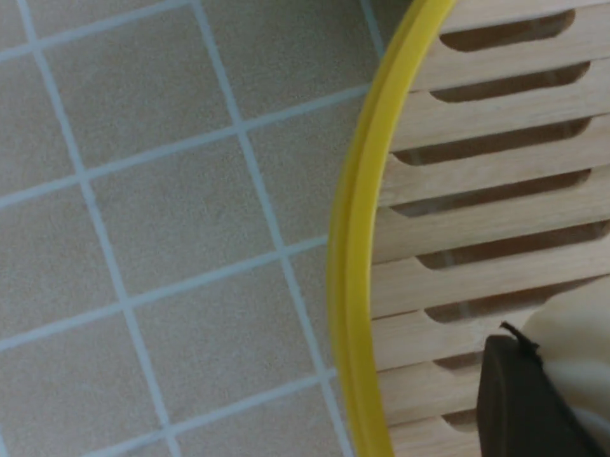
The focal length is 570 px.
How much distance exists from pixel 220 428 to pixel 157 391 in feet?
0.073

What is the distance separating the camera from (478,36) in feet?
0.517

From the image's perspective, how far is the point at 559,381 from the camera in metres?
0.105

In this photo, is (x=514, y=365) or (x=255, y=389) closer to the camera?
(x=514, y=365)

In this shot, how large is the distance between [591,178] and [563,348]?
0.232 ft

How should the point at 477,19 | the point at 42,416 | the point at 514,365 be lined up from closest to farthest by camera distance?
the point at 514,365
the point at 477,19
the point at 42,416

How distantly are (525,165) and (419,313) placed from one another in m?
0.051

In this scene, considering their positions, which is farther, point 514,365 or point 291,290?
point 291,290

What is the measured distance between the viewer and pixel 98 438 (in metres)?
0.178

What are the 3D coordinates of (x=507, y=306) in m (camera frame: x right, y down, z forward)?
(0.056, 0.021, 0.155)

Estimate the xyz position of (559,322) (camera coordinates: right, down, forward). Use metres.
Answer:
(0.050, 0.018, 0.109)

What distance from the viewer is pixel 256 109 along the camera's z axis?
181 millimetres

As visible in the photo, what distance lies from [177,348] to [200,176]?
54mm

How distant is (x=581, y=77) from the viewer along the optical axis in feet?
0.519

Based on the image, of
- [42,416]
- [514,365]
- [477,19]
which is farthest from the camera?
[42,416]

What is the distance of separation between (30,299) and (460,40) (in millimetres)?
146

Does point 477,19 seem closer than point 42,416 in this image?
Yes

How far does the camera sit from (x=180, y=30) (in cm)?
18.2

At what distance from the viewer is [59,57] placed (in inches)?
7.14

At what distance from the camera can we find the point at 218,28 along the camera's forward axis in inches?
7.16

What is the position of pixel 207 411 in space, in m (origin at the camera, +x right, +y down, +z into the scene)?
(-0.030, 0.056, 0.178)

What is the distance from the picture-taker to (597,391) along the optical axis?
10.3cm

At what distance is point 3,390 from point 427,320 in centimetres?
12.8
